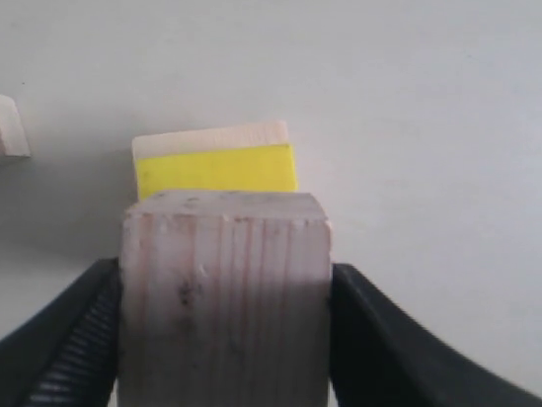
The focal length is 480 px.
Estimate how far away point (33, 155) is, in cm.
31.0
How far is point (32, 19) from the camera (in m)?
0.311
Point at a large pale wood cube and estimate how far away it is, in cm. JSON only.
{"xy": [227, 269], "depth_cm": 10.3}
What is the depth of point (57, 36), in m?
0.312
